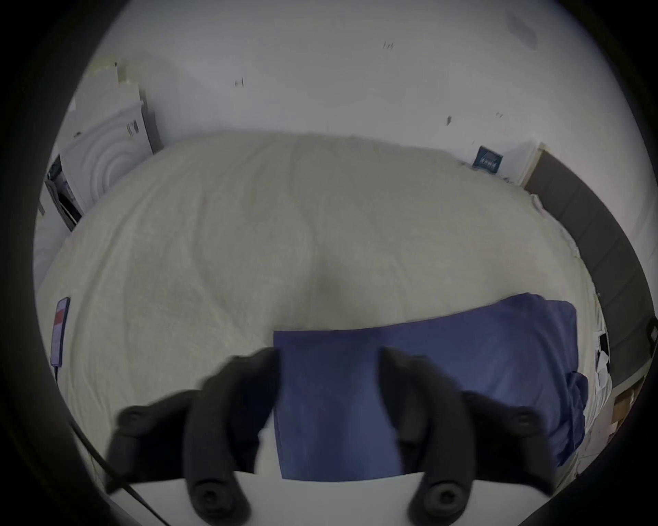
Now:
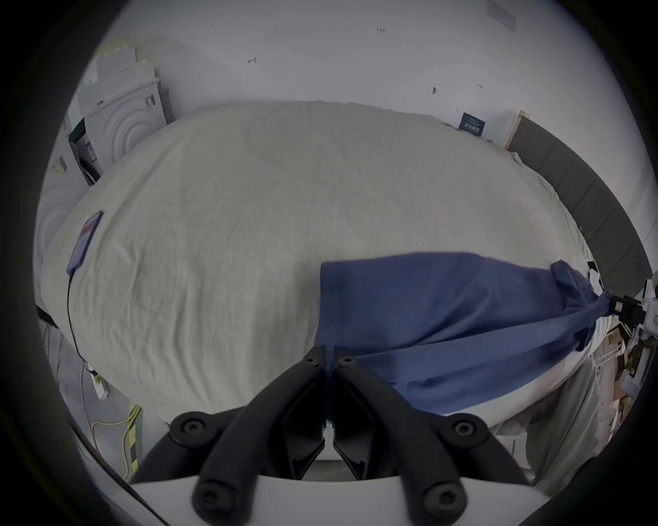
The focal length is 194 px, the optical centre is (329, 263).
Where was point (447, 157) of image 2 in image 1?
[470, 243]
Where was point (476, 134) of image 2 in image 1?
[492, 171]
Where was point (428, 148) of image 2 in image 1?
[446, 228]
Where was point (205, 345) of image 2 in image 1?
out of view
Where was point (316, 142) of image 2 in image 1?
[283, 246]
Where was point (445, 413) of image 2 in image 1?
out of view
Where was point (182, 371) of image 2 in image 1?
out of view
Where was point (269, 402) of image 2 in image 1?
on the gripper
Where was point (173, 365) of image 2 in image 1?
out of view
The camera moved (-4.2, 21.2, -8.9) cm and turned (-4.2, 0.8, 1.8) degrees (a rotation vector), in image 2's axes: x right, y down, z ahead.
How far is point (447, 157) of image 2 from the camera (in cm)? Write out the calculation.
In image 1: (470, 243)
Lens distortion: too large to triangulate
Depth: about 40.6 cm
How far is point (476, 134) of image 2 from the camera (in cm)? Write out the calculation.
In image 1: (492, 171)
Lens distortion: too large to triangulate
Depth: about 80.1 cm
